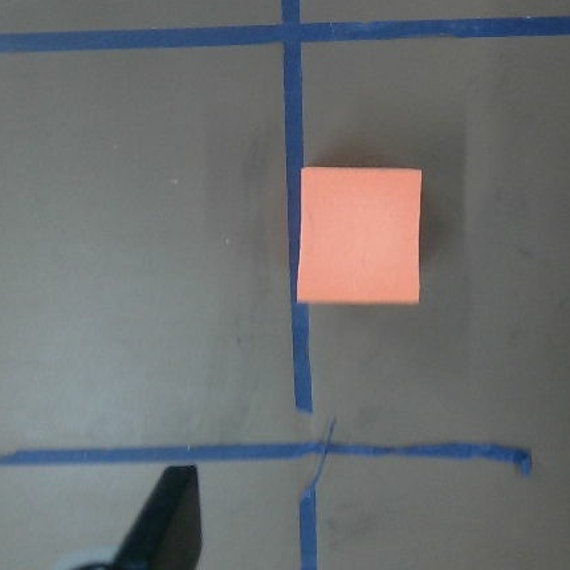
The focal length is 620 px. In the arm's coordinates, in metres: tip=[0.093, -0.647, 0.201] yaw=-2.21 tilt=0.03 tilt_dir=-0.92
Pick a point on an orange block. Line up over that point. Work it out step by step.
Orange block: pixel (358, 255)
Spot straight below the gripper: (357, 326)
Gap right in the image ≈ -0.001 m
Gap up in the image ≈ 0.047 m
Image right, in the arm's axes = (cos(yaw), sin(yaw)) = (cos(-2.21), sin(-2.21)) = (-0.597, -0.803)
Image up, in the arm's axes = (-sin(yaw), cos(yaw)) = (0.803, -0.597)
Move = gap right · image right + gap up · image up = -0.001 · (-0.597, -0.803) + 0.047 · (0.803, -0.597) = (0.038, -0.027) m
Target = tip + move = (0.093, -0.647) + (0.038, -0.027) = (0.131, -0.674) m
Length of the move = √(0.038² + (-0.027)²) = 0.047 m
Lined up to begin with (within 0.02 m)? 0.047 ≥ 0.02, so no
